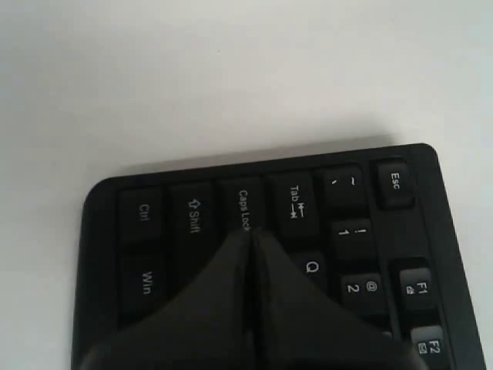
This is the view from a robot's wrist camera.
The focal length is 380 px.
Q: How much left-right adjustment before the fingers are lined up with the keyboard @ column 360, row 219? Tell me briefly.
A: Looks like 39 mm to the right.
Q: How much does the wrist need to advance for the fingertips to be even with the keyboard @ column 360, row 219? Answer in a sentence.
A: That'd be 20 mm.
